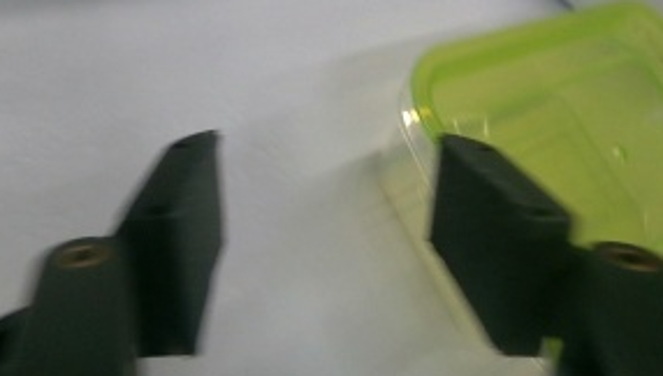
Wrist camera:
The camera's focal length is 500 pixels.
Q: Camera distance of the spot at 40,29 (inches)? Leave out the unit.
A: 6.3
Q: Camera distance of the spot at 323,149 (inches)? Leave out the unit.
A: 7.4
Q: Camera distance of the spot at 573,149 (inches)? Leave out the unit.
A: 9.3
